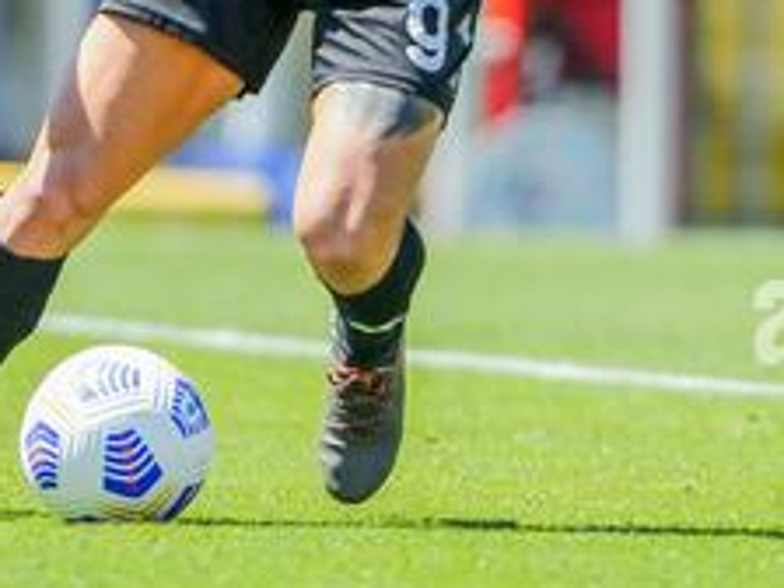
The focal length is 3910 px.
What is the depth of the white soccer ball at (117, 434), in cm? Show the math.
Edge pixels: (18, 436), (214, 436)
Real size ≈ 31.5 cm
Size in the image = 214 − 18 = 196 px
Depth = focal length × real size / size in the image = 3910 × 31.5 / 196 = 628.4 cm
